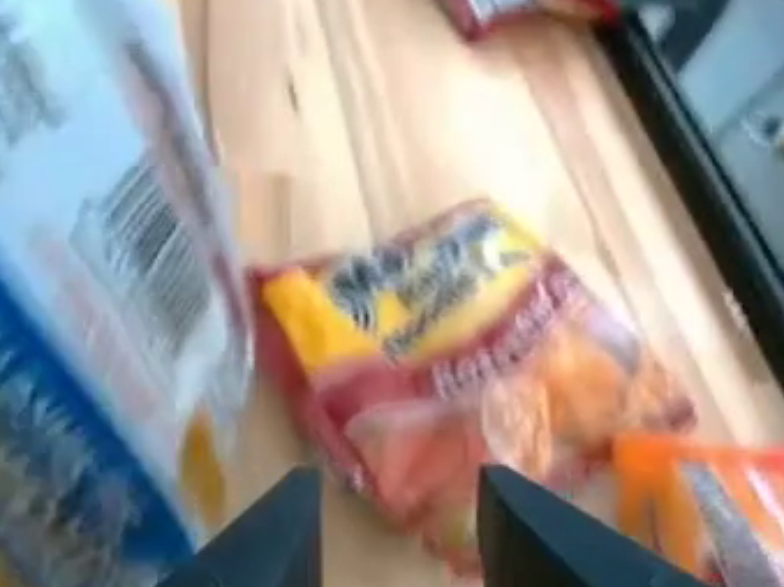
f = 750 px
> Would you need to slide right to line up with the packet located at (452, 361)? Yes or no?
Yes.
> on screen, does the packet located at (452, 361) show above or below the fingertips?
Above.
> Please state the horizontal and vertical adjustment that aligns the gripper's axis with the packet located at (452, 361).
Right by 2.8 cm; down by 3.1 cm.
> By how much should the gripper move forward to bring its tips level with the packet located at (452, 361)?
About 14.0 cm.
